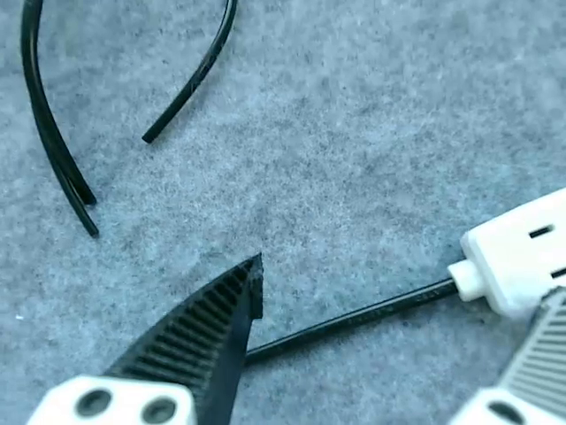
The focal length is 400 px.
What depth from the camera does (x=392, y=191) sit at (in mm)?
140

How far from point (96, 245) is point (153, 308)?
3.5 centimetres

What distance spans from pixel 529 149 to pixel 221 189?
0.11m

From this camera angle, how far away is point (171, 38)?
0.16 m

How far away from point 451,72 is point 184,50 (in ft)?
0.34

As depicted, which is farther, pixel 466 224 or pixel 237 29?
pixel 237 29

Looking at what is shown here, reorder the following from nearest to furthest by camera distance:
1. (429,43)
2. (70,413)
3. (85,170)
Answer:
(70,413)
(429,43)
(85,170)

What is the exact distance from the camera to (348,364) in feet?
0.44

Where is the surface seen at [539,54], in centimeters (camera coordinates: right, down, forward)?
(8.8, -5.4, 13.6)

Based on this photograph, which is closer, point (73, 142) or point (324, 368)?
point (324, 368)

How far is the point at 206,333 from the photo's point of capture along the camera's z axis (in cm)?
9.3

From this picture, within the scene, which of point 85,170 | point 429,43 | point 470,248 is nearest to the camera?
point 470,248

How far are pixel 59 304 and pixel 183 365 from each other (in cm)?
10.0

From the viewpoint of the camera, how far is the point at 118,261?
0.16 metres

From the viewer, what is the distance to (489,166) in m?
0.14

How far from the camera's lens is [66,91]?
0.559 feet

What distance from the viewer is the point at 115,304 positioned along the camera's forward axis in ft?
0.50

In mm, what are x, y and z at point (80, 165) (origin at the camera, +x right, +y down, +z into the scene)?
(-83, -19, 164)

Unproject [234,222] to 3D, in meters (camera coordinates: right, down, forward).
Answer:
(-0.018, 0.004, 0.148)

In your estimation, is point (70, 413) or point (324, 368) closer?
point (70, 413)

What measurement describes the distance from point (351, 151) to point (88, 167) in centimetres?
10.6

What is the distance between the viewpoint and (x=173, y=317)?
9.6cm
